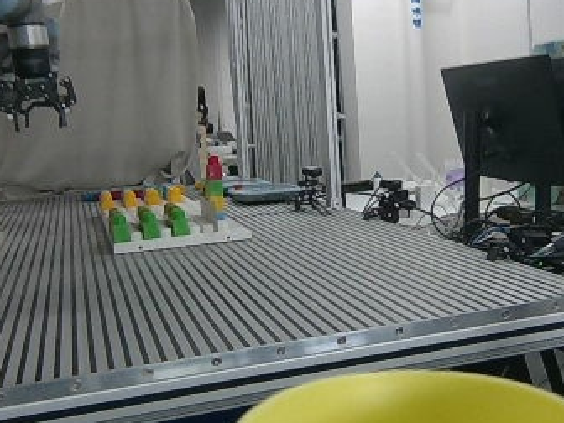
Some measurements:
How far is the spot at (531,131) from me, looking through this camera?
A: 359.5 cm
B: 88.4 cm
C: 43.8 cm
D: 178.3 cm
D: 178.3 cm

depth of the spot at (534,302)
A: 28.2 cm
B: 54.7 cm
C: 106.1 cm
C: 106.1 cm

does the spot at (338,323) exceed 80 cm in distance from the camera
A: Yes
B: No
A: Yes

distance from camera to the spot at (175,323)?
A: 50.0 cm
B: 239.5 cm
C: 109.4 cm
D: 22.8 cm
C: 109.4 cm

